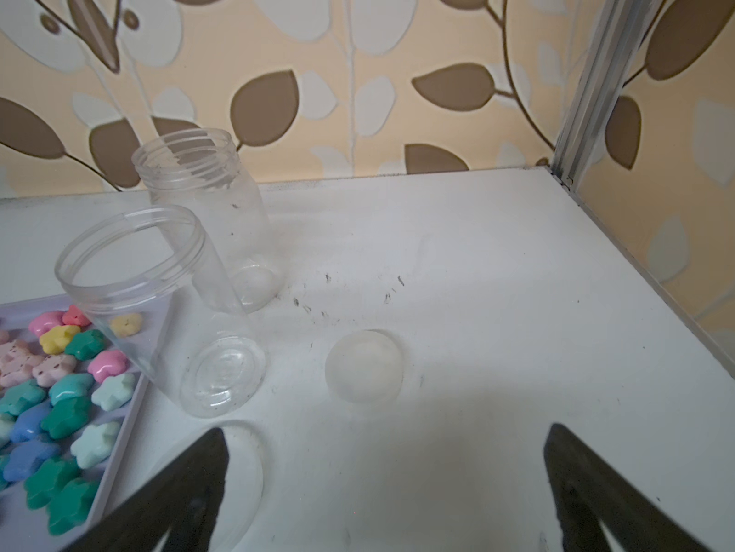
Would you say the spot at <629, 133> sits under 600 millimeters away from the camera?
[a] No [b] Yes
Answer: b
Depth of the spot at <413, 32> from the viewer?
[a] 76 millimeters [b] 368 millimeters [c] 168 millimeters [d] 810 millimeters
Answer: b
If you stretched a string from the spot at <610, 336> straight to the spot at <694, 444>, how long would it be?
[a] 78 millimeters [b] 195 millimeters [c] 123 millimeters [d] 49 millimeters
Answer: a
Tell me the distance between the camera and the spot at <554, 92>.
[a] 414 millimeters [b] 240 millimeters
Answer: a
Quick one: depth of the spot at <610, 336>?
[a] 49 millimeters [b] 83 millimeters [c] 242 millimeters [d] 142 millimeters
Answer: c
